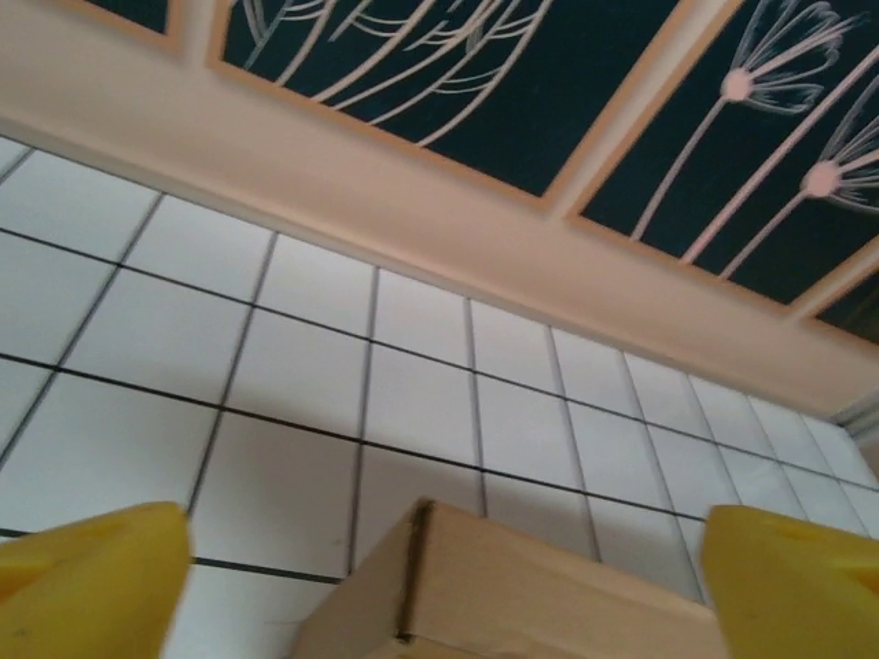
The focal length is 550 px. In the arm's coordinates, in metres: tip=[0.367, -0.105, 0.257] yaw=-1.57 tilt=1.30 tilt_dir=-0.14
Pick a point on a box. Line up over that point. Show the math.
Box: pixel (456, 586)
Going straight down, the gripper lands: below the image
Gap right in the image ≈ 0.049 m
Gap up in the image ≈ 0.029 m
Image right, in the arm's axes = (cos(yaw), sin(yaw)) = (cos(-1.57), sin(-1.57)) = (0.001, -1.000)
Image up, in the arm's axes = (-sin(yaw), cos(yaw)) = (1.000, 0.001)
Move = gap right × image right + gap up × image up = 0.049 × (0.001, -1.000) + 0.029 × (1.000, 0.001) = (0.029, -0.049) m
Goal = tip + move = (0.367, -0.105) + (0.029, -0.049) = (0.396, -0.154) m
Length of the move = √(0.029² + (-0.049)²) = 0.057 m
Lined up to begin with (within 0.02 m)? 0.057 ≥ 0.02, so no
